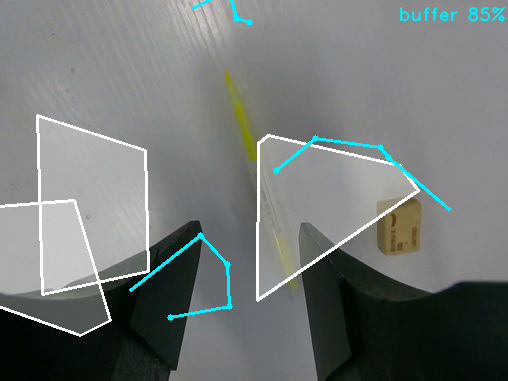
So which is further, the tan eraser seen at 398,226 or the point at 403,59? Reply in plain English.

The tan eraser seen at 398,226 lies farther out.

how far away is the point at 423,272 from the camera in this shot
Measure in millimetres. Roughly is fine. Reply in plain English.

I'd estimate 211 millimeters.

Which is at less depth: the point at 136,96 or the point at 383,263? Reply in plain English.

The point at 136,96 is in front.

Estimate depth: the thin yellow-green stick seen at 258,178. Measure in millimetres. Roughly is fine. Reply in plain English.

Somewhere near 175 millimeters.

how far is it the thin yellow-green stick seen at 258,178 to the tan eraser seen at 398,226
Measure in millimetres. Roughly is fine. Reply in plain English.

Straight line: 87 millimeters.

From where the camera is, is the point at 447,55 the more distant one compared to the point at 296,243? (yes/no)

no

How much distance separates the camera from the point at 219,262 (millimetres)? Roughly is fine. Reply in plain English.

194 millimeters from the camera.

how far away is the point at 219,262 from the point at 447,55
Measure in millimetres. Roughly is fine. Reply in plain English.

That's roughly 170 millimeters.

